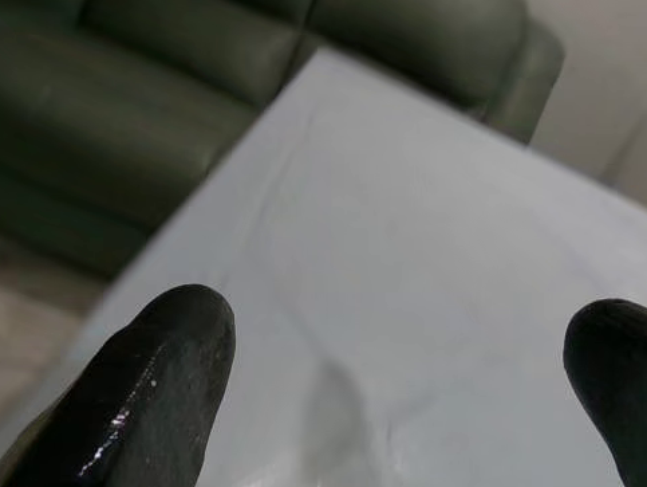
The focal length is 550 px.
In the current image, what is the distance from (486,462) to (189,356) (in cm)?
14.6

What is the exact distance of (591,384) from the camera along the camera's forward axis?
90mm

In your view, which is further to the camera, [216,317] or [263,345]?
[263,345]

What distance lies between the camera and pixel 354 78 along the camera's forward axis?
2.082 feet

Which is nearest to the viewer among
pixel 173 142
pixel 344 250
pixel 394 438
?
pixel 394 438

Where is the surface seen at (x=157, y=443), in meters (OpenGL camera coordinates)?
(-0.021, -0.025, -0.069)

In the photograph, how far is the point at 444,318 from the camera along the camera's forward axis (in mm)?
264

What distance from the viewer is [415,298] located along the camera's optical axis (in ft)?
0.886

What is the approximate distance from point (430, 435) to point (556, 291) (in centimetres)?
21.4

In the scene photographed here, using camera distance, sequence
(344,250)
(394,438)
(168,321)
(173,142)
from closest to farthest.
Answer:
(168,321) < (394,438) < (344,250) < (173,142)

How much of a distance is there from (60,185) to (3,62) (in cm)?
21.2

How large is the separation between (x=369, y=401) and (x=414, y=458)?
0.084 ft

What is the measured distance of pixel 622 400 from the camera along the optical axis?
8.0 cm

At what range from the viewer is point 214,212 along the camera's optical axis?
263mm

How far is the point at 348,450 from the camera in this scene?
0.167 metres

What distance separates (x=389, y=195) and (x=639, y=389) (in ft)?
1.028

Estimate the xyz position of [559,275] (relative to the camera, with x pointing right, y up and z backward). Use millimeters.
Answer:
(177, -24, -391)

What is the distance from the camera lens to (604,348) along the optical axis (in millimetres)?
87

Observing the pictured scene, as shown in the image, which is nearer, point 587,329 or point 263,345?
point 587,329

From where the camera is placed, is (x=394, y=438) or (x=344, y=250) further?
(x=344, y=250)

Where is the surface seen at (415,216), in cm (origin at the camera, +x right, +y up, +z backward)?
(6.4, 1.8, -37.0)

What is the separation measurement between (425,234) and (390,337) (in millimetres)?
133

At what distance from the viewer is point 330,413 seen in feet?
0.584
